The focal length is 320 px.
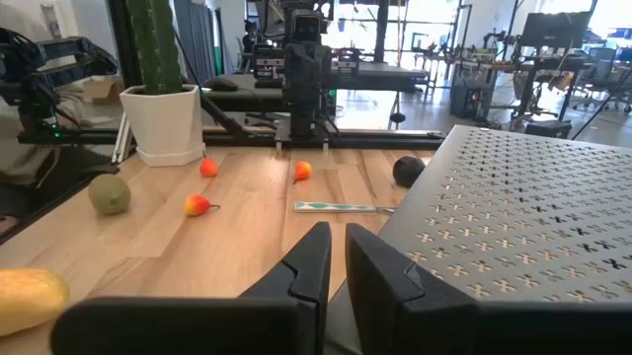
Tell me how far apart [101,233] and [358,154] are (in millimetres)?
501

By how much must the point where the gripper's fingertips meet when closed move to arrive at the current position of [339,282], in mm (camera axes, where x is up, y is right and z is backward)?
(-91, 17, -230)

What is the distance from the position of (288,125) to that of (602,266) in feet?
2.42

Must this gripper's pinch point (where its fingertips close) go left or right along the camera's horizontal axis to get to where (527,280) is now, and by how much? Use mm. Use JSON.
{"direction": "right", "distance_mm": 70}

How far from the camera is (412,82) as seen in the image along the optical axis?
1091 millimetres

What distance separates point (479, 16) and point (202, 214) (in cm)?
583.5

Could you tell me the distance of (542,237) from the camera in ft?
0.48

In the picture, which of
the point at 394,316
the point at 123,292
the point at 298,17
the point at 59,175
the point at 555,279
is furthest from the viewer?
the point at 59,175

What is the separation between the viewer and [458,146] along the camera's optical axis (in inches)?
10.69

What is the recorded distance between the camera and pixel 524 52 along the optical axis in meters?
4.61

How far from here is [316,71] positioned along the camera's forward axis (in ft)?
1.65

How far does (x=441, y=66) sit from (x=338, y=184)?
225.41 inches

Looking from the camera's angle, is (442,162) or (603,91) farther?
(603,91)

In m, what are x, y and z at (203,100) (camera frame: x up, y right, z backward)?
(0.175, -0.241, -0.703)

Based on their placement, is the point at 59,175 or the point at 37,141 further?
the point at 37,141

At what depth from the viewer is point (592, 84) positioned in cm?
461.0

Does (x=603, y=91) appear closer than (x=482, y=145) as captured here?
No

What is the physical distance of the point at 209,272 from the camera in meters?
0.34

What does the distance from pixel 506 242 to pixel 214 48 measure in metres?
6.39

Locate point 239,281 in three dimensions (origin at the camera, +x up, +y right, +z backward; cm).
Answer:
(-10.7, -7.8, -33.6)

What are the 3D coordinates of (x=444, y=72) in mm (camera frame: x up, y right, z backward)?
(1845, 2262, -5490)

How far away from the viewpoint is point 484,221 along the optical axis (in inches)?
6.19

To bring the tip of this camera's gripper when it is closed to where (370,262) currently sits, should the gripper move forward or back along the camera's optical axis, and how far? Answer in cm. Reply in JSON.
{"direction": "back", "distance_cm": 3.1}

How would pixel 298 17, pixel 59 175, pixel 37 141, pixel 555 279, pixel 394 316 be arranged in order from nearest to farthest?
pixel 394 316, pixel 555 279, pixel 298 17, pixel 59 175, pixel 37 141

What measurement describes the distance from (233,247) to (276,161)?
298mm

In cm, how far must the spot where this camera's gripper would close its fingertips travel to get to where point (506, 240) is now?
8.4

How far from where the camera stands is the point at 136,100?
22.21 inches
